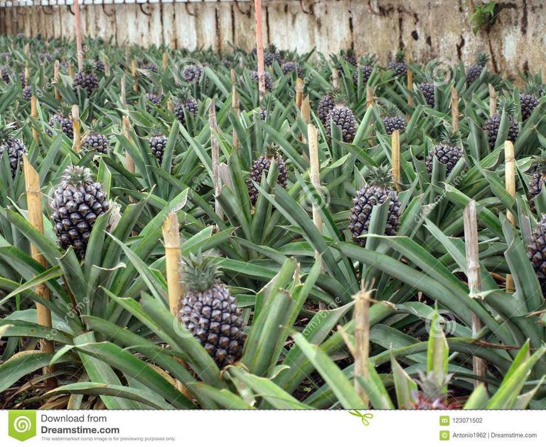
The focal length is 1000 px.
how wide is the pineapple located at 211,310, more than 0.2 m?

no

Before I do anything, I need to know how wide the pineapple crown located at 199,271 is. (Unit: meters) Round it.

I'd estimate 0.1 m.

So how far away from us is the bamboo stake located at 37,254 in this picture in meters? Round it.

2.7 m or so.

